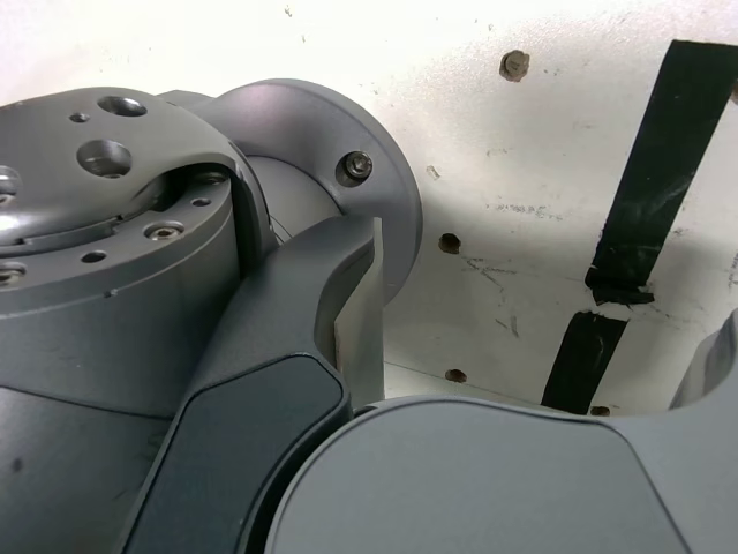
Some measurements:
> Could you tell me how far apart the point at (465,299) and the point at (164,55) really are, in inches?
About 5.9 inches.
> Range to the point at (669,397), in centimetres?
About 17.6 centimetres.
